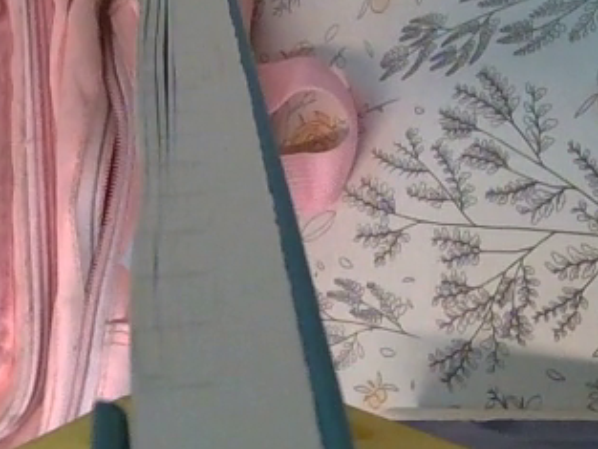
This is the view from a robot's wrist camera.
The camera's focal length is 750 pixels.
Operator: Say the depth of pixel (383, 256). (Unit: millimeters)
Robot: 280 mm.
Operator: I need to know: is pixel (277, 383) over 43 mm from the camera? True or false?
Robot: True.
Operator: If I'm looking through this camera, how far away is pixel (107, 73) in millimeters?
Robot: Close to 293 mm.
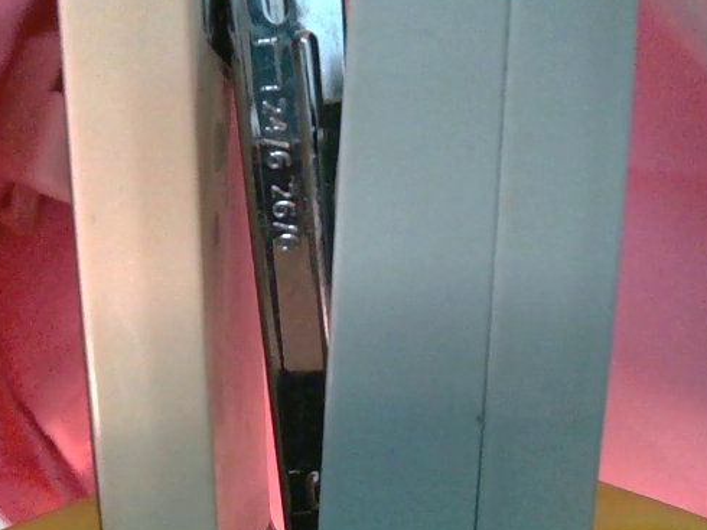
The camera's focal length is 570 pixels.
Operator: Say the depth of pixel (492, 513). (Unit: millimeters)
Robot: 54 mm.
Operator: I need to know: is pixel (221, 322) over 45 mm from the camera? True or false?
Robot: True.
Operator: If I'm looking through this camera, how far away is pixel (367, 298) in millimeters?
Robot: Close to 54 mm.
